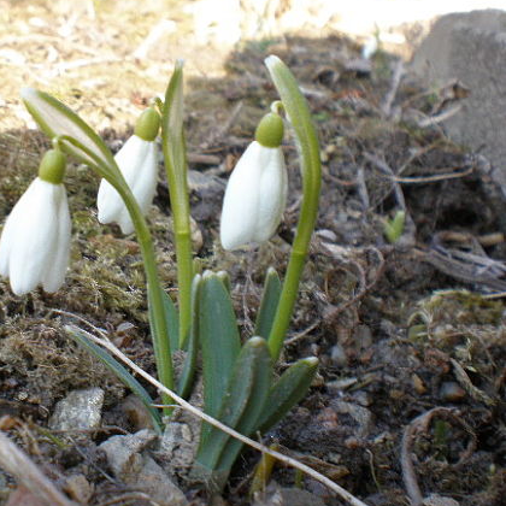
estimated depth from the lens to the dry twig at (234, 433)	19.4 centimetres
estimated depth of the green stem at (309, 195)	18.3 centimetres
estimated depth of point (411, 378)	25.1 centimetres
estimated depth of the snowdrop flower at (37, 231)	18.0 centimetres
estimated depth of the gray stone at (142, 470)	20.0 centimetres
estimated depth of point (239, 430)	20.0 centimetres
